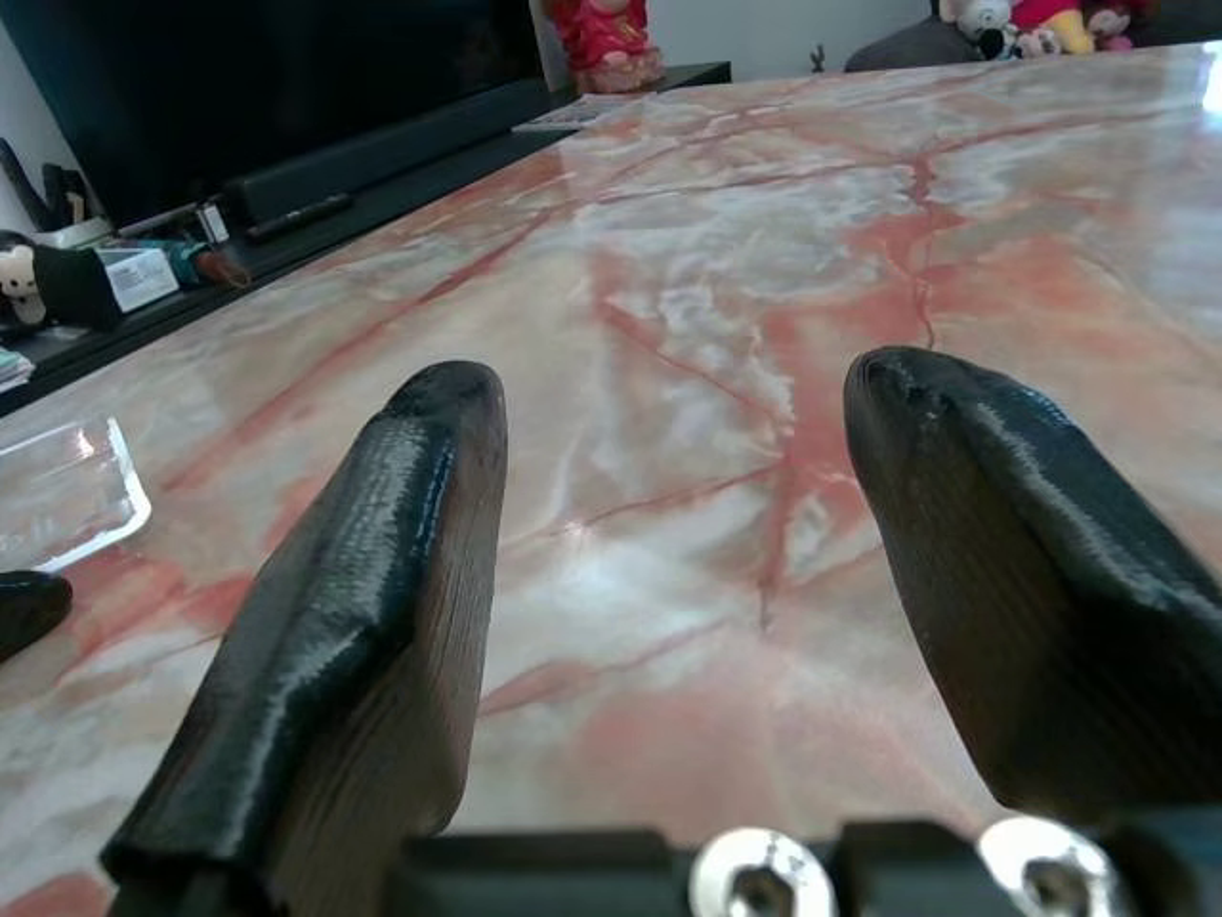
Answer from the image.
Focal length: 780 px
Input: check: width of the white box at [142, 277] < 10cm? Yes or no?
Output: Yes.
